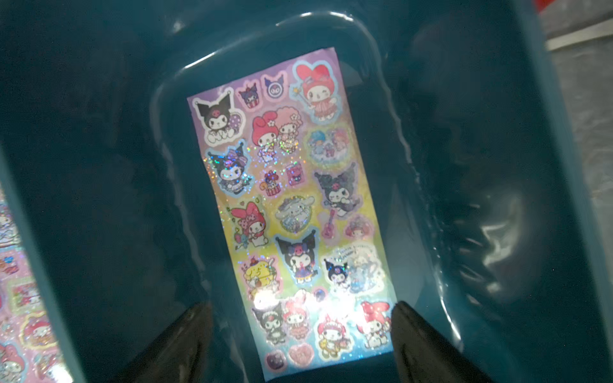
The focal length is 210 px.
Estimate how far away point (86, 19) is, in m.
0.080
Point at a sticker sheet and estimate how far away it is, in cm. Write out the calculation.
Location: (277, 140)
Edges: (260, 71), (335, 363)
Apparent span = sqrt((335 - 260)^2 + (363 - 71)^2) = 301 px
Physical span ≈ 16.2 cm
Depth = focal length * physical span / apparent span = 210 * 16.2 / 301 = 11.3 cm
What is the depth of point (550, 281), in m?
0.069
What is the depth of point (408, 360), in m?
0.082
